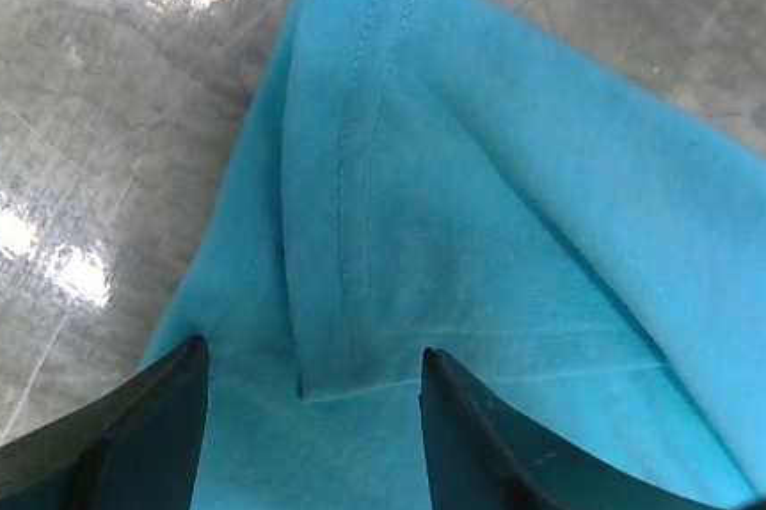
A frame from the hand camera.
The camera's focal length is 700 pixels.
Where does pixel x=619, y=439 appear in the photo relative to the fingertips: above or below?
below
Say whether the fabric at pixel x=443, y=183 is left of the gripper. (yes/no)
no
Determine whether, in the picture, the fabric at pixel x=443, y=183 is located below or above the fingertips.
above
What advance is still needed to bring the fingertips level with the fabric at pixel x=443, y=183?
0.029 meters
